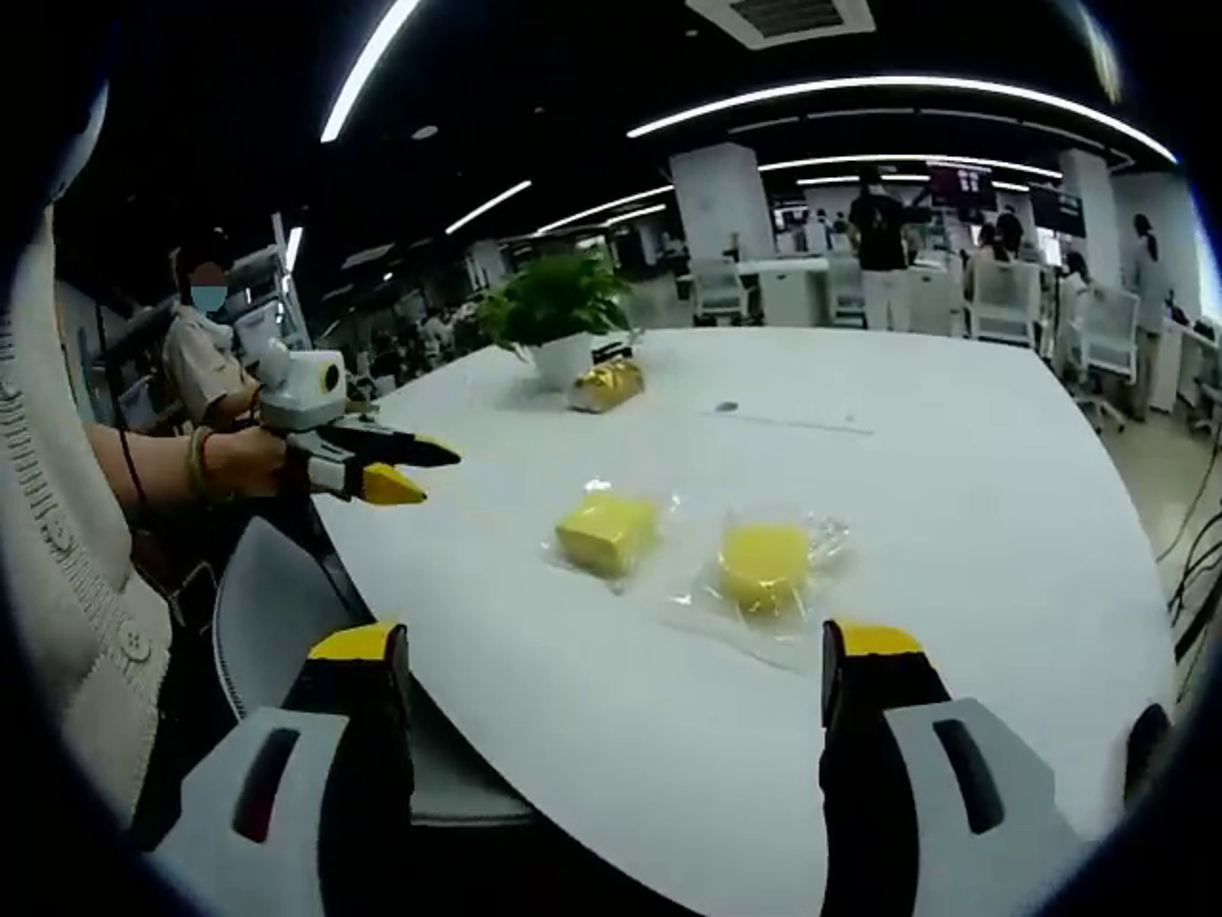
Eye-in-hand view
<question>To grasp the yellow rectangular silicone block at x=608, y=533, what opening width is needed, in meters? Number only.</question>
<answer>0.097</answer>
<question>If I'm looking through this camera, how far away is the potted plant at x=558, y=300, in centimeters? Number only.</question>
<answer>85.6</answer>
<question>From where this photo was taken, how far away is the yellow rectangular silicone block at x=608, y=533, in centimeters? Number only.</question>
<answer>38.2</answer>
